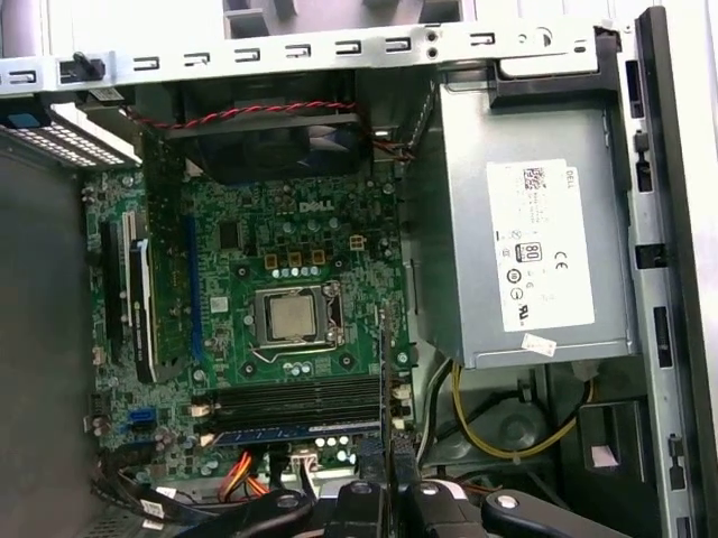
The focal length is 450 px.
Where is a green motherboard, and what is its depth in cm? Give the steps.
Location: (250, 258)
Endpoints: (93, 310), (404, 303)
Size in pixels = sqrt((404 - 93)^2 + (310 - 303)^2) = 311 px
Physical size: about 24.0 cm
Depth = focal length * physical size / size in pixels = 450 * 24.0 / 311 = 34.7 cm
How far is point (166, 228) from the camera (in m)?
0.296
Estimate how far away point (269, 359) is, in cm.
33.9
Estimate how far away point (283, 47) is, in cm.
19.0
